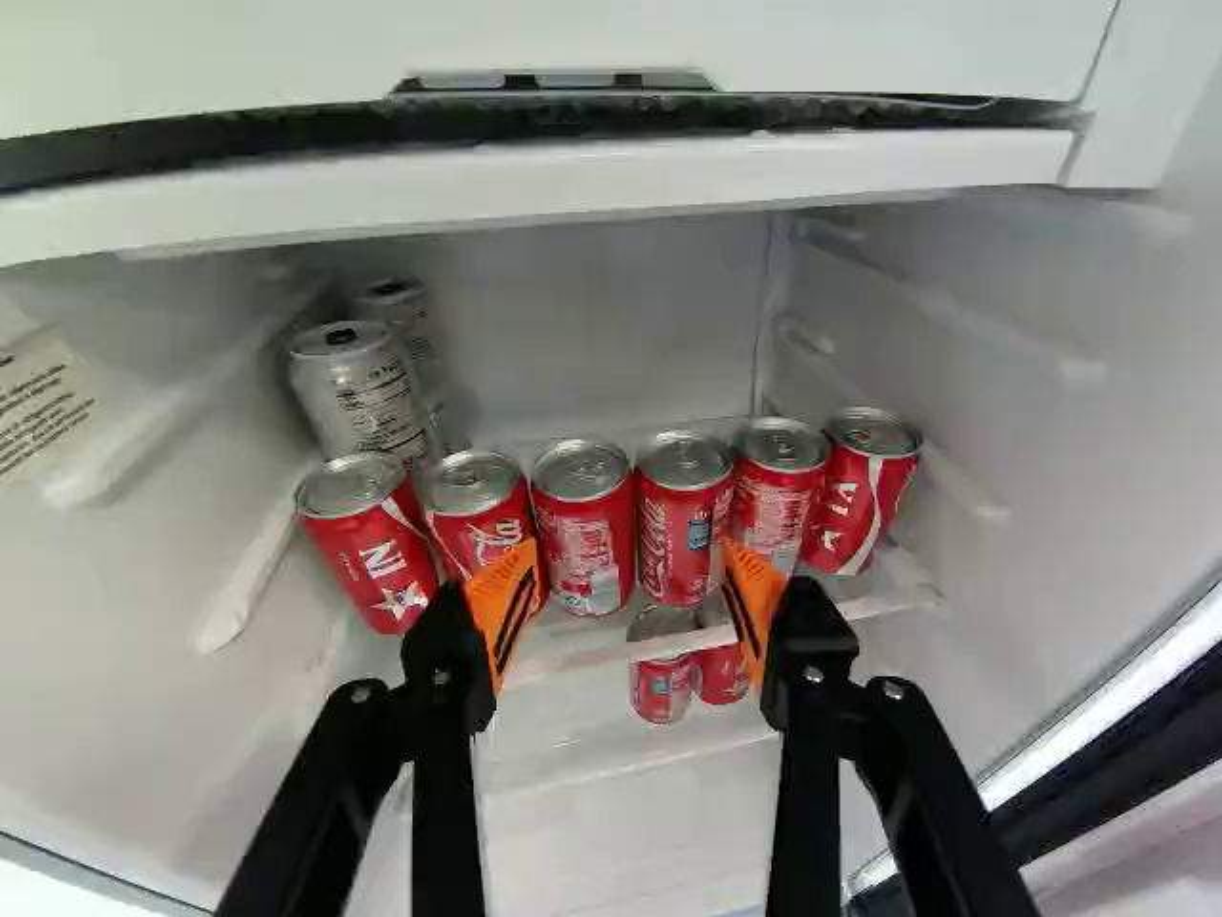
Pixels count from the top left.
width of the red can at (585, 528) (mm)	51
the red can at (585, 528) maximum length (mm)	109
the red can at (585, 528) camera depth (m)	0.240
